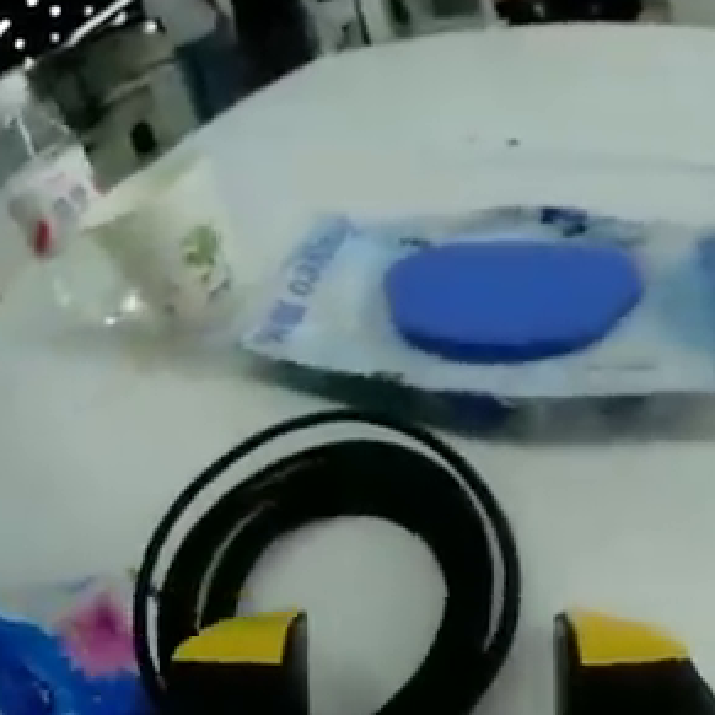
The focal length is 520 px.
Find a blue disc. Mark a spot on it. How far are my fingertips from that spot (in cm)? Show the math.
Where the fingertips would meet: pixel (470, 603), depth ≈ 12.8 cm
Blue disc: pixel (468, 300), depth ≈ 20.1 cm
Forward = object depth − fingertip depth = 20.1 − 12.8 = 7.3 cm
Right of the fingertips ≈ 0.4 cm
Down from the fingertips ≈ -9.0 cm
Total distance = √(forward² + right² + down²) = √(7.3² + 0.4² + (-9.0)²) = 11.6 cm
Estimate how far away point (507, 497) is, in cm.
15.1
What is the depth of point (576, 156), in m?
0.299
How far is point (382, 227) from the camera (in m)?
0.265
